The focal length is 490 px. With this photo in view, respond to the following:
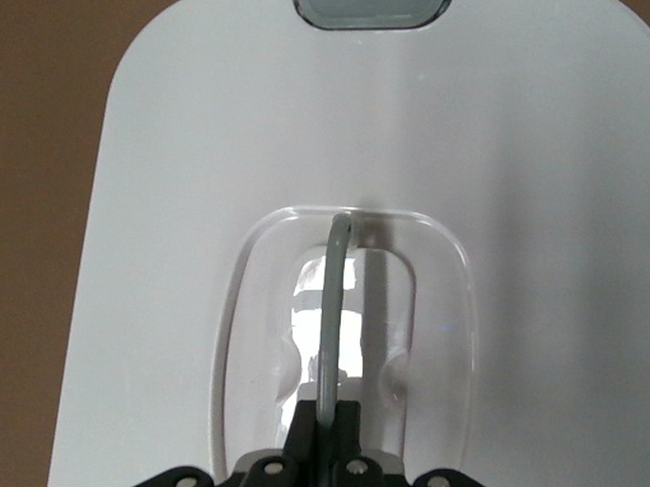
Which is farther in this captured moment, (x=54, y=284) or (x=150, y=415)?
(x=54, y=284)

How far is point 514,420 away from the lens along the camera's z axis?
167 millimetres

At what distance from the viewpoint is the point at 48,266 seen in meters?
0.341

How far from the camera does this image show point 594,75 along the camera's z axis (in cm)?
17.8

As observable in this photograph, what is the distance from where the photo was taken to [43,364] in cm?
33.5

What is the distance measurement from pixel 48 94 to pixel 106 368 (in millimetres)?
249

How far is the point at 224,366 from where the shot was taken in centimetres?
19.3

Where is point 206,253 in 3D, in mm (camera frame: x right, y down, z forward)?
(-47, 4, 200)

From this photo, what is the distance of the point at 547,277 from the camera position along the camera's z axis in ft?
0.565

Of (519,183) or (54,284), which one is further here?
(54,284)

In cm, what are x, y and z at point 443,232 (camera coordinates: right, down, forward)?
(4.5, -0.4, 18.4)

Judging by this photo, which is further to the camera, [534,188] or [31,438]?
[31,438]

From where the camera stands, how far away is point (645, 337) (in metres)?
0.162

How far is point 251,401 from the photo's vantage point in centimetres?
19.0

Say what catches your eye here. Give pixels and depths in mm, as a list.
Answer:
- thin handle (332, 304): 166 mm

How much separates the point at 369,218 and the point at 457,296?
1.77 inches

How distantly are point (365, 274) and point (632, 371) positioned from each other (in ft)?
0.325

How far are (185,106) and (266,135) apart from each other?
0.125ft
